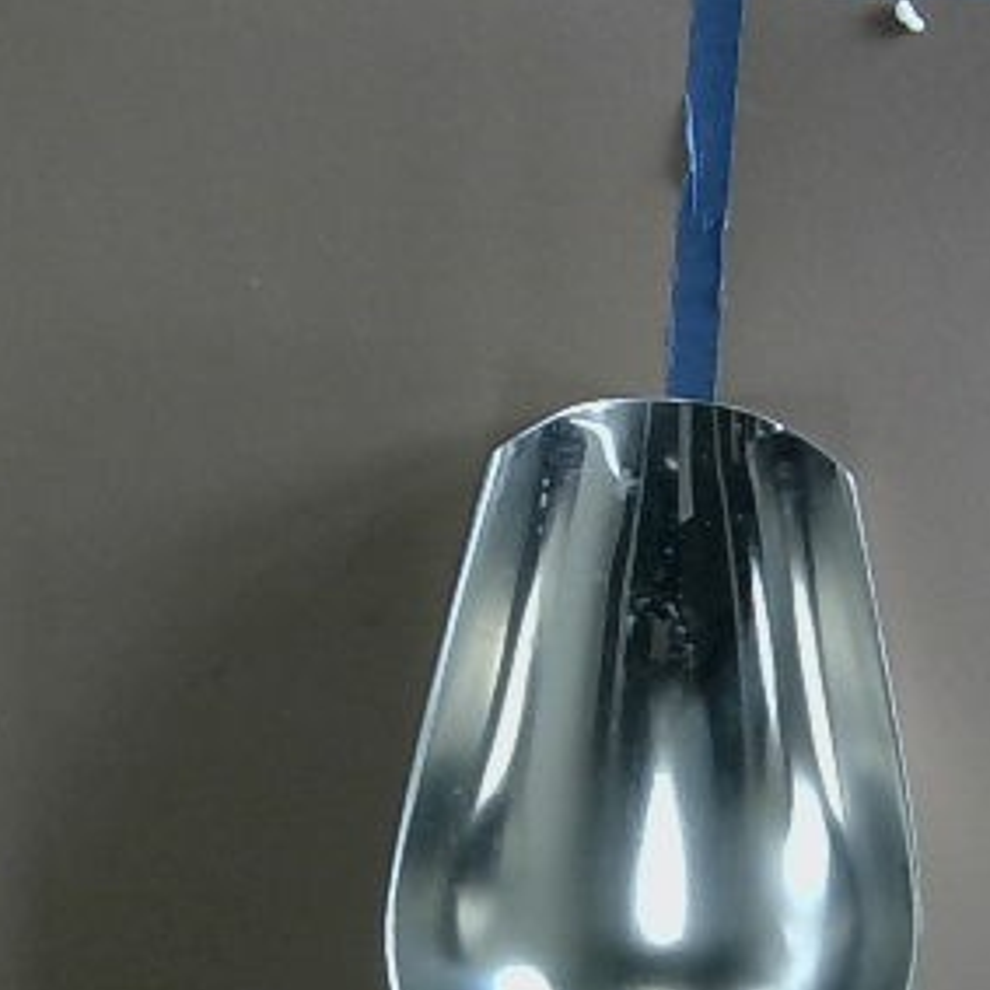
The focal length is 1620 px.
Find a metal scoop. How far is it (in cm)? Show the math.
Position in the image: (655, 858)
Opposite edges: (390, 890), (914, 890)
Size in pixels = 914 - 390 = 524 px
True size ≈ 9.9 cm
Distance from the camera = focal length × true size / size in pixels = 1620 × 9.9 / 524 = 30.6 cm
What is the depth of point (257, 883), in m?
0.332
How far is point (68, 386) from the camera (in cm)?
32.6
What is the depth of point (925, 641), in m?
0.329
